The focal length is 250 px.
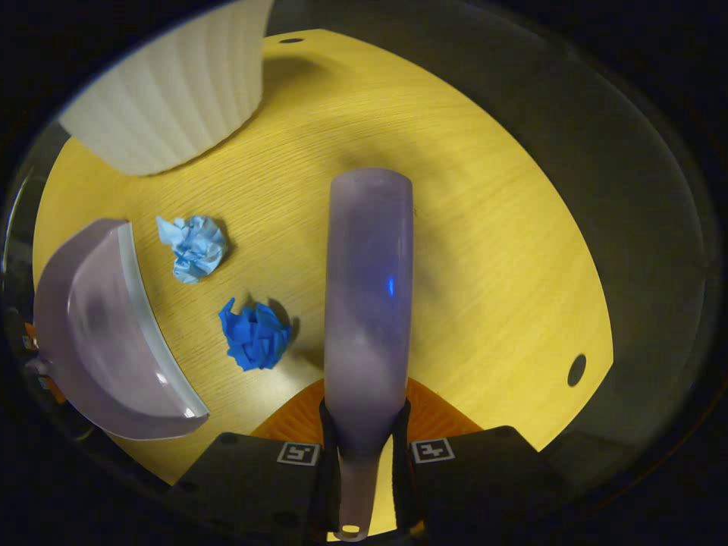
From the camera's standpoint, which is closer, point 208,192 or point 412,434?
point 412,434

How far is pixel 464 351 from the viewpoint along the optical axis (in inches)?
7.09

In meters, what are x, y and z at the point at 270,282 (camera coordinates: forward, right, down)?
(0.155, -0.063, 0.007)

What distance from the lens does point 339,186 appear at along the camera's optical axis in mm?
94

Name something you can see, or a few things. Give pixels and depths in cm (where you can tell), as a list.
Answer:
- bin [173, 90]
- dustpan [97, 334]
- light ball [195, 246]: 12.6 cm
- broom [368, 295]: 8.8 cm
- darker ball [253, 335]: 12.6 cm

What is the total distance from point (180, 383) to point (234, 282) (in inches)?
3.95

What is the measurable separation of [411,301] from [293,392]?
11.9cm

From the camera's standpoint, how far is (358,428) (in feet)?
0.288

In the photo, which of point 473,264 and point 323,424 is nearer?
point 323,424

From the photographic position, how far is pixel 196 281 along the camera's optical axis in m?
0.134

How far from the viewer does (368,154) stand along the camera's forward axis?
18.5cm

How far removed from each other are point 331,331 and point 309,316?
69 mm

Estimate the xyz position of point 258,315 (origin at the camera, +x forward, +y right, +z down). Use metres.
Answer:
(0.127, -0.060, 0.027)

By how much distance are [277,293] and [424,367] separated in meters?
0.126

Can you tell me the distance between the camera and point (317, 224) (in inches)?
6.55

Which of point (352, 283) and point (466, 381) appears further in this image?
point (466, 381)

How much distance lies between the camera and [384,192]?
3.54 inches

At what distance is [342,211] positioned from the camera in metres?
0.092
